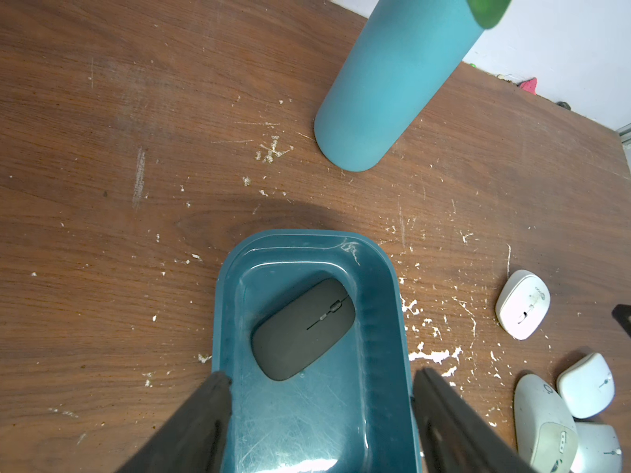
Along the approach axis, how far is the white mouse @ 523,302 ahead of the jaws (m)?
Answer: 0.215 metres
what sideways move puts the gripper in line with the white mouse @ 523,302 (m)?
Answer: right 0.277 metres
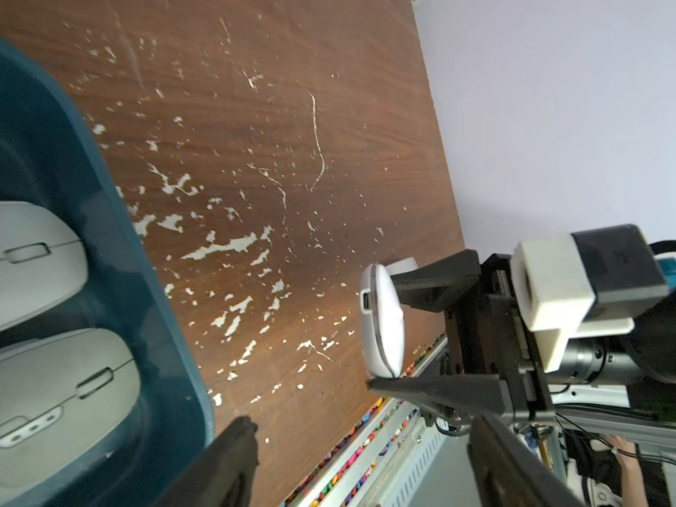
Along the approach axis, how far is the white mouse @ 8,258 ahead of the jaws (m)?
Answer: 0.065 metres
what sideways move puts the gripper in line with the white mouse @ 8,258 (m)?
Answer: left 0.166 metres
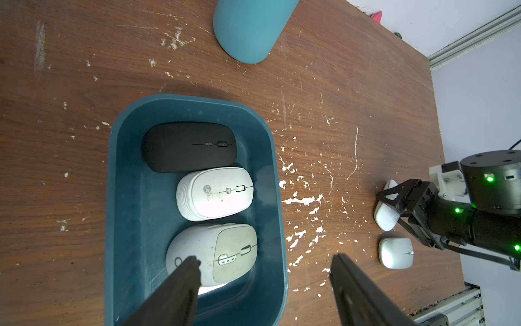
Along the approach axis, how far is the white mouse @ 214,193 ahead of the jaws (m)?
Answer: 0.113 metres
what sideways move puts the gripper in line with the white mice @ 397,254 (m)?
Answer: right 0.274 metres
